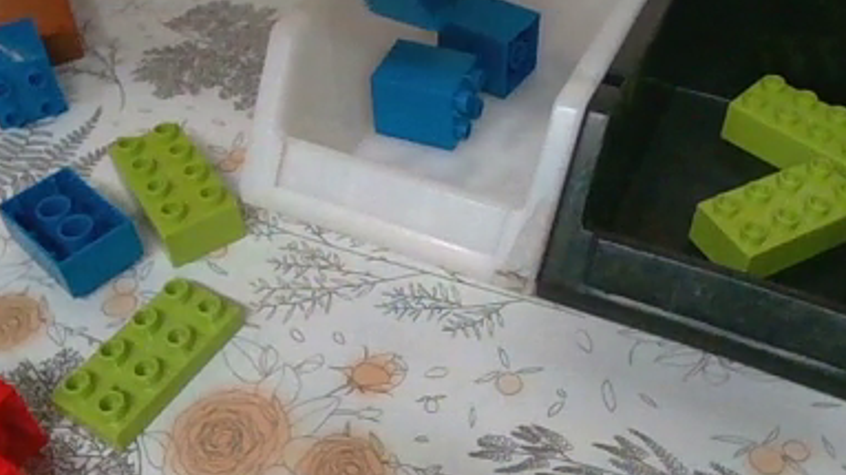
Fingers open to 2 centimetres. Is the long lime brick at (180, 188) too wide for them? Answer: Yes
In screen terms, is the blue brick at (71, 230) up or down from the lime eight-stud brick at (140, 370)? Answer: Up
Express, in the camera's frame, the shift needed to bring the blue brick at (71, 230) to the location of the long lime brick at (180, 188): left/right, up/down, forward/back. Answer: 3.8 centimetres right, 1.7 centimetres up, 1.2 centimetres forward
